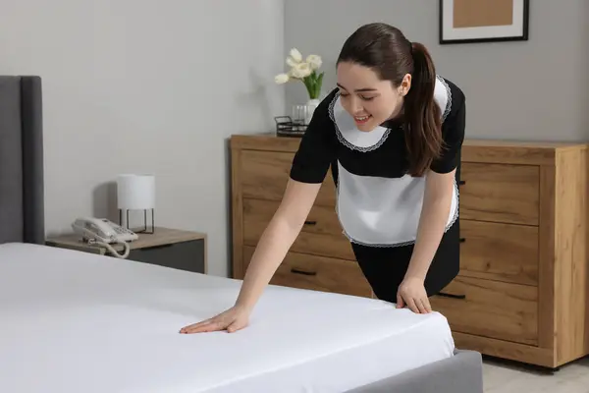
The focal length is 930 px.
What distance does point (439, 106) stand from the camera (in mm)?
2246

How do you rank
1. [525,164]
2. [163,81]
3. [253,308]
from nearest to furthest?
[253,308]
[525,164]
[163,81]

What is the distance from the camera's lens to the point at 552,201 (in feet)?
11.6

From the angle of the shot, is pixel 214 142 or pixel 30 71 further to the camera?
pixel 214 142

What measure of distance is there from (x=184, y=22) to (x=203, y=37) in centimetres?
14

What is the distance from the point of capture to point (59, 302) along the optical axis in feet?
8.00

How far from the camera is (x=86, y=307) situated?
2359 mm

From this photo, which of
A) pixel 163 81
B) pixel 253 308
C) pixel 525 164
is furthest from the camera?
pixel 163 81

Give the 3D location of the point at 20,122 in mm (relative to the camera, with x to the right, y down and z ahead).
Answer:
(-1060, -286, 3596)

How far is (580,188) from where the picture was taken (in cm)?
371

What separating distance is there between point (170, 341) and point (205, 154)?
8.50ft

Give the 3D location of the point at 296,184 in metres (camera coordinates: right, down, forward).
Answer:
(0.01, -0.03, 2.26)

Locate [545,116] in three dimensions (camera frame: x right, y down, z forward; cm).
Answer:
(107, -34, 398)

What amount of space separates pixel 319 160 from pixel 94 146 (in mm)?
1965

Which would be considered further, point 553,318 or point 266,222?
point 266,222

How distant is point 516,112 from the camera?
407 cm

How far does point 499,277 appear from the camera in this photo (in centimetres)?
373

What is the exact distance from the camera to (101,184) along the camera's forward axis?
4055mm

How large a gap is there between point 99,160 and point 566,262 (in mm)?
1998

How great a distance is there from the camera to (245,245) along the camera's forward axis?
4.60 m

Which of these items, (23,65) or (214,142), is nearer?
(23,65)

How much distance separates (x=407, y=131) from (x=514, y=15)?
6.48ft

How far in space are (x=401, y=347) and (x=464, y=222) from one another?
5.85 feet
